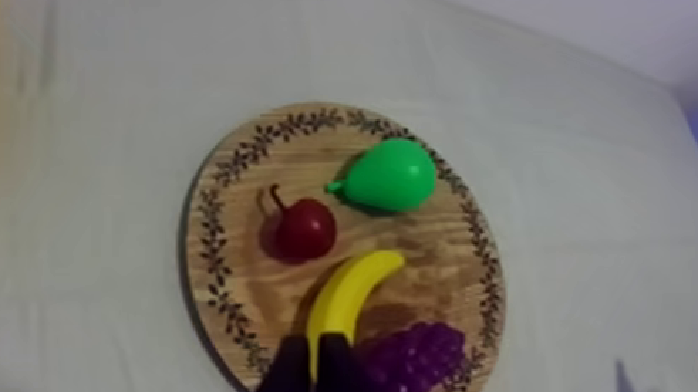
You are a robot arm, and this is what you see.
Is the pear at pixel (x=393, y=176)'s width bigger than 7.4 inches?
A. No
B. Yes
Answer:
A. No
